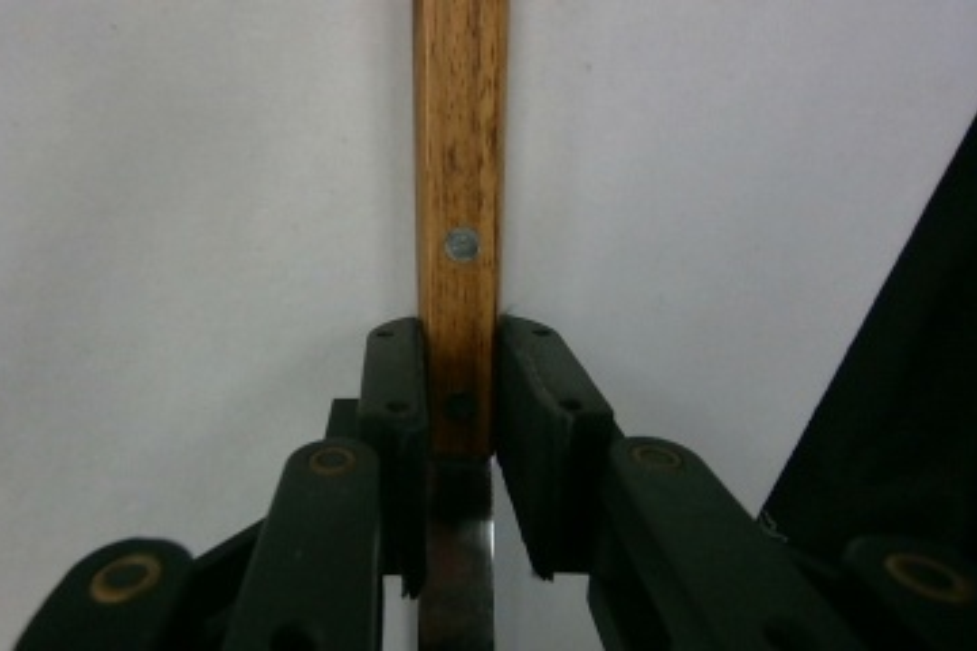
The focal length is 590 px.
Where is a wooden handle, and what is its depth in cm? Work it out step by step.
Position in the image: (443, 58)
Endpoints: (419, 229), (497, 229)
Apparent size = 497 - 419 = 78 px
Real size ≈ 1.1 cm
Depth = focal length · real size / apparent size = 590 · 1.1 / 78 = 8.3 cm
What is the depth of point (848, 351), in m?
0.120
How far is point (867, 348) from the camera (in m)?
0.122
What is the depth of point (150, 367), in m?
0.110
